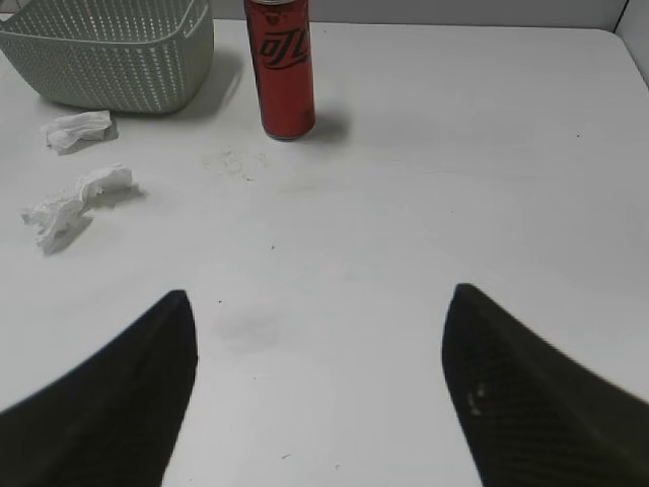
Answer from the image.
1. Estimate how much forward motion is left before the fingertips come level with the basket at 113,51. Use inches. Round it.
16
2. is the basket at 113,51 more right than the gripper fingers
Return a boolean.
false
